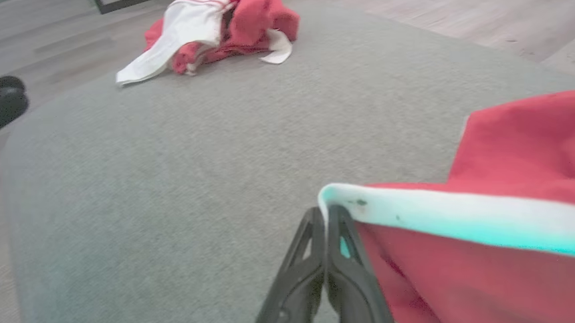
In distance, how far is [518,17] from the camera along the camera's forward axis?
128.4 cm

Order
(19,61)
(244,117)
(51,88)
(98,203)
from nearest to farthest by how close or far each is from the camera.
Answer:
(98,203) → (244,117) → (51,88) → (19,61)

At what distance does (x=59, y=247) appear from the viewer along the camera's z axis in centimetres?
23.7

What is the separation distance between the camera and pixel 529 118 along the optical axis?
5.91 inches

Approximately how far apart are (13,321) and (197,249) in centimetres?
61.5

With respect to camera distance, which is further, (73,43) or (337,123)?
(73,43)

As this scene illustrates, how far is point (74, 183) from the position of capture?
28.1 centimetres

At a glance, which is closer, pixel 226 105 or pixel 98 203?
pixel 98 203

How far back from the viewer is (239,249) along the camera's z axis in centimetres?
19.1

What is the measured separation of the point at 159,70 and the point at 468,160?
1.093ft

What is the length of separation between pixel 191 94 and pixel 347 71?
15.3 centimetres

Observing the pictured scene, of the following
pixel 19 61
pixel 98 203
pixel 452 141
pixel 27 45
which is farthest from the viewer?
pixel 27 45

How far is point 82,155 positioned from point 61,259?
109 millimetres

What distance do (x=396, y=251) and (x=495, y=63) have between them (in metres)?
0.287

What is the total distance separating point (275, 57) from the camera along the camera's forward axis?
367 millimetres

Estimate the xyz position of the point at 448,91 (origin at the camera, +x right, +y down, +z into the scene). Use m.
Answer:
(0.135, -0.060, 0.271)

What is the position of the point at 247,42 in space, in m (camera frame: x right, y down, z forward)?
(-0.041, -0.127, 0.369)

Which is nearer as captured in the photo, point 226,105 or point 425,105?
point 425,105

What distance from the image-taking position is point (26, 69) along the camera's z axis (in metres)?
1.496

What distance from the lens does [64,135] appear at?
13.45 inches

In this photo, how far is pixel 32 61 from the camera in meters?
1.562

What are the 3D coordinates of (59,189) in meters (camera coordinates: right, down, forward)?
(-0.185, 0.023, 0.283)

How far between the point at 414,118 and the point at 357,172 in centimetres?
7.3
